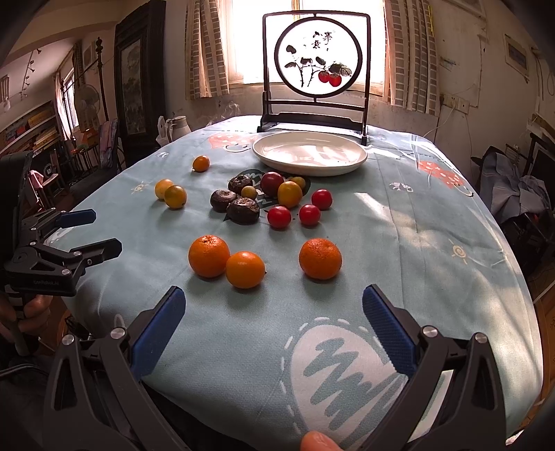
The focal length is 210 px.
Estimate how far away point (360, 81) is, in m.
0.96
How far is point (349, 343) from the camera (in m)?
0.14
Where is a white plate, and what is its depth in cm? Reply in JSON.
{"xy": [315, 154], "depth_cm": 47.6}
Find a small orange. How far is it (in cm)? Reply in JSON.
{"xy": [245, 270], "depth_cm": 19.3}
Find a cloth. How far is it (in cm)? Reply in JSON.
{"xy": [278, 360], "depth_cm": 13.7}
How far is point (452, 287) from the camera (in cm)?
17.0
